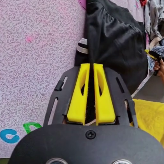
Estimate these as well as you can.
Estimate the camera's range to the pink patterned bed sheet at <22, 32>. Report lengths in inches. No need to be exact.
6 inches, roughly.
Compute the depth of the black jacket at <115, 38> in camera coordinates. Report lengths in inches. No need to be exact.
The black jacket at <115, 38> sits about 9 inches away.
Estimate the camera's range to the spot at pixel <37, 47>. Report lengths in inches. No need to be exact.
7 inches, roughly.
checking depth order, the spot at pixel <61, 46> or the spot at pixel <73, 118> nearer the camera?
That's the spot at pixel <73, 118>.
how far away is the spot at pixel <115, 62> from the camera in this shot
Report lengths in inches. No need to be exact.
It's 10 inches away.
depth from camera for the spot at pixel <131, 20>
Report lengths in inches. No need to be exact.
The depth is 13 inches.
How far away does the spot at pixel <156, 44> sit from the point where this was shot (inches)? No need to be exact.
Around 33 inches.
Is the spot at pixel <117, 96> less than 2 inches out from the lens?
no
